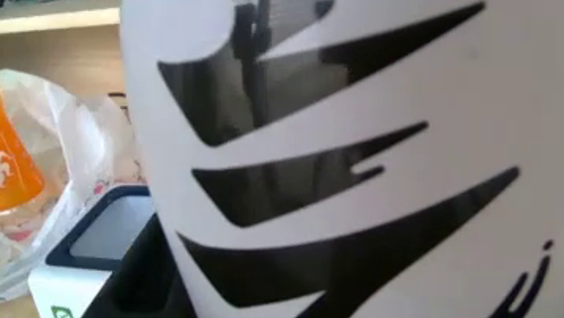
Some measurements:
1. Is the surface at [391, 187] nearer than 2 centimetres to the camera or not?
nope
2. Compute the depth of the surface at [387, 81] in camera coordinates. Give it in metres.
I'd say 0.052 metres.
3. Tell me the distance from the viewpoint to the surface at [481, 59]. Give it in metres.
0.050 metres, roughly.
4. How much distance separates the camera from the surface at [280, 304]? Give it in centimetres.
6.6 centimetres from the camera.
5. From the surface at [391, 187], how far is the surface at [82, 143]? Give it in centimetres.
Around 49.3 centimetres, point to point.
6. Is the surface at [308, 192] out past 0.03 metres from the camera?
yep
